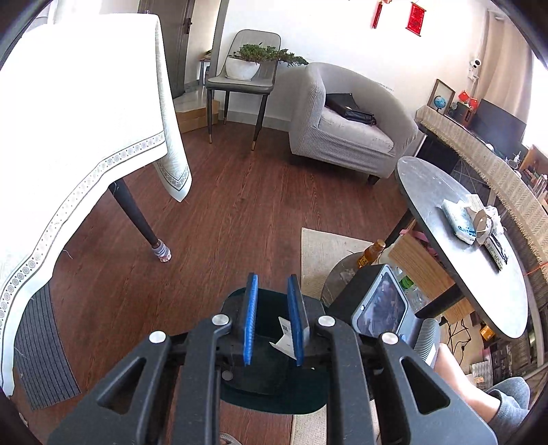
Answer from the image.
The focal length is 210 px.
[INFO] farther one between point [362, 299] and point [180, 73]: point [180, 73]
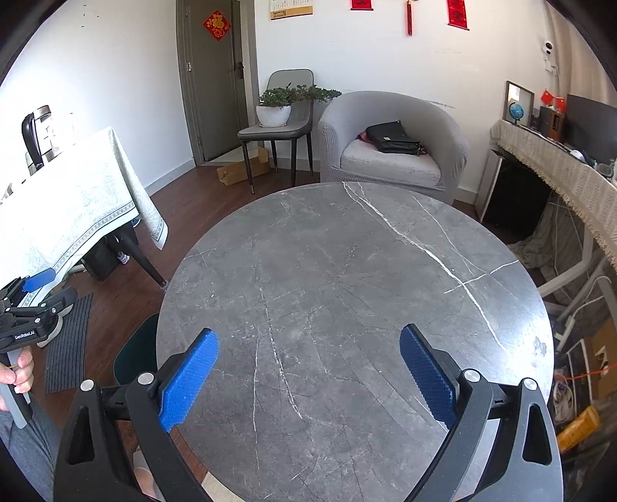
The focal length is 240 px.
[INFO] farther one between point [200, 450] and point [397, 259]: point [397, 259]
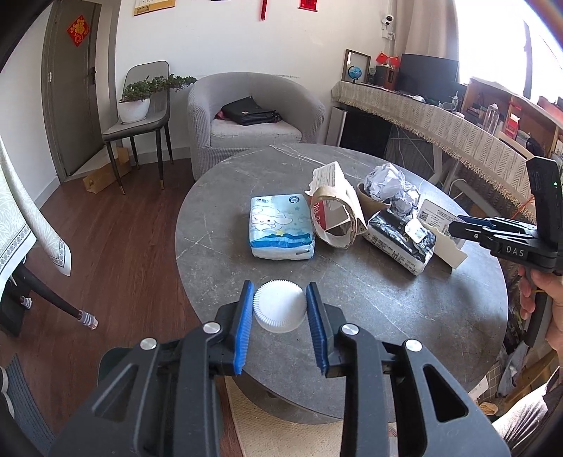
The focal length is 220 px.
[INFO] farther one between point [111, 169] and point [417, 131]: point [111, 169]
